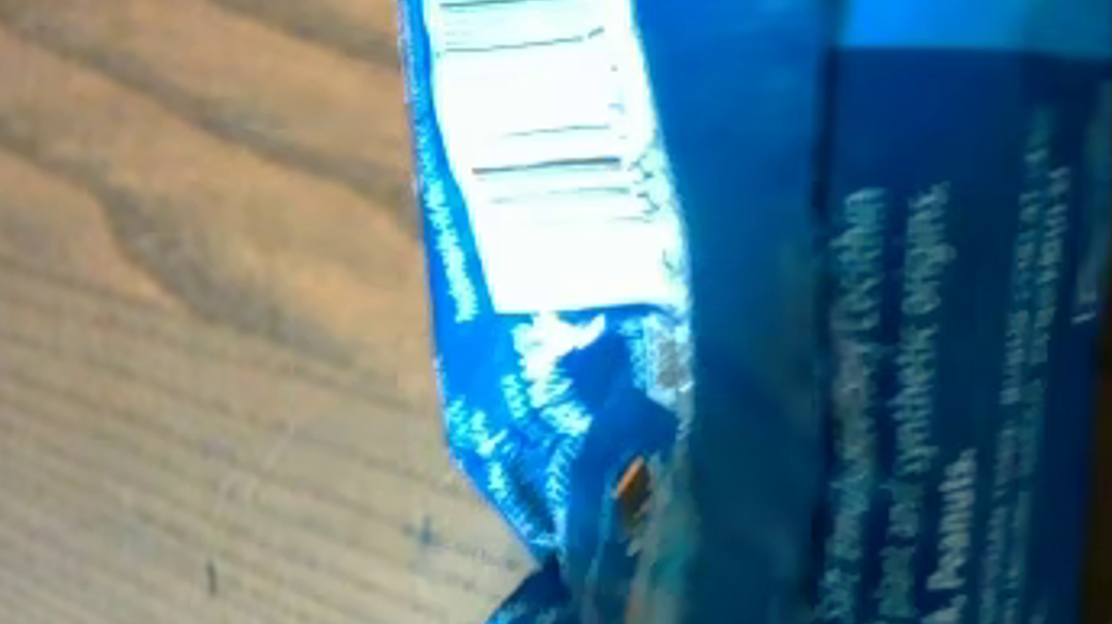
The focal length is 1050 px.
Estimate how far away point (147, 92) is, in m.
0.113
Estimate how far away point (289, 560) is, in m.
0.126
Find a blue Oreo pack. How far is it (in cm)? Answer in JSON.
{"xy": [761, 24], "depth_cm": 5.2}
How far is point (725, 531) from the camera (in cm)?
6.5
